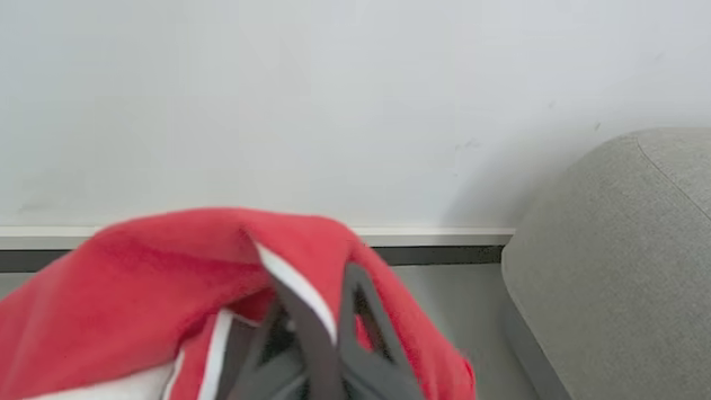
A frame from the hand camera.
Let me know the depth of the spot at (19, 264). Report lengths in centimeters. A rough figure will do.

61 cm.

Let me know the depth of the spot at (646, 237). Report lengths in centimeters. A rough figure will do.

52 cm.

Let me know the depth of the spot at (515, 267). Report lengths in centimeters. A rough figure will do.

67 cm.

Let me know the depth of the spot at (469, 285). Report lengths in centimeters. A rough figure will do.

83 cm.

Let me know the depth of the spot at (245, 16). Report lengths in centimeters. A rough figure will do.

52 cm.

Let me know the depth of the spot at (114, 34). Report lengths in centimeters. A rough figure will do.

49 cm.

